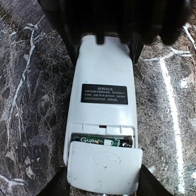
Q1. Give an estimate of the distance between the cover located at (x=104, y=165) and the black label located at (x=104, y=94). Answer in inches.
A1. around 2.2 inches

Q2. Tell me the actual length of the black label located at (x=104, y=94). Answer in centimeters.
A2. around 3.7 centimeters

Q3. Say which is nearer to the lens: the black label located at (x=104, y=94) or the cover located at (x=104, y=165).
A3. the cover

